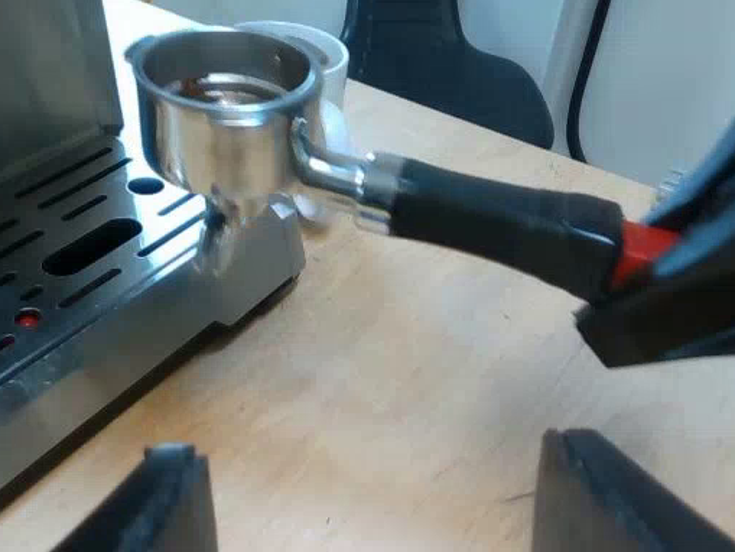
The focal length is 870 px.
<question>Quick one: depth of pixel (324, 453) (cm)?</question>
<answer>40.2 centimetres</answer>
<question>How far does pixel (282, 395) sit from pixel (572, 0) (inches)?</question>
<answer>40.6 inches</answer>
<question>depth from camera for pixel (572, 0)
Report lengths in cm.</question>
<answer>129.1 centimetres</answer>
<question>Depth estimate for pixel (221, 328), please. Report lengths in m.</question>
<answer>0.460 metres</answer>
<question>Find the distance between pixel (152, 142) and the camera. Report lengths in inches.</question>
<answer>11.7 inches</answer>
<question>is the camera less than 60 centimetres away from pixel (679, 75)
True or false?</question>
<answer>false</answer>
